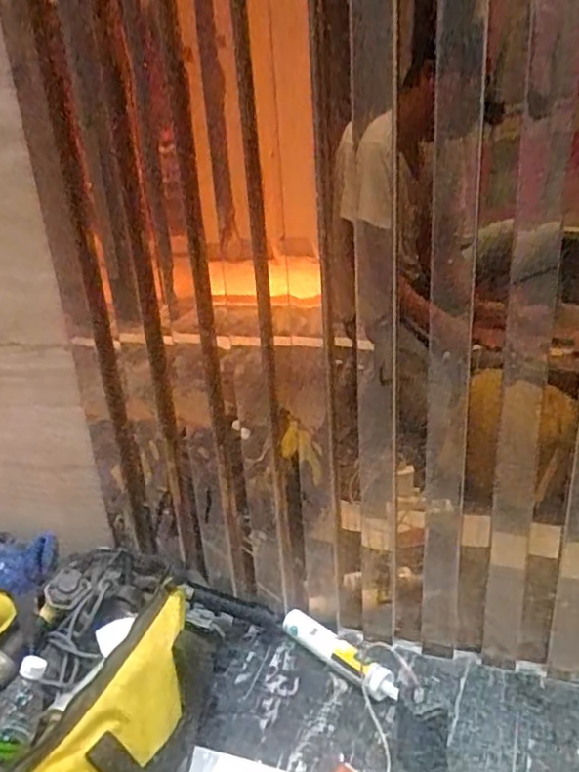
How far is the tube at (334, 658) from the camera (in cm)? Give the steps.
Edges: (283, 619), (398, 696)
Physical span ≈ 22.7 cm
Apparent span = sqrt((398 - 283)^2 + (696 - 619)^2) = 138 px
Focal length ≈ 630 px
Depth = focal length * physical span / apparent span = 630 * 22.7 / 138 = 103.6 cm
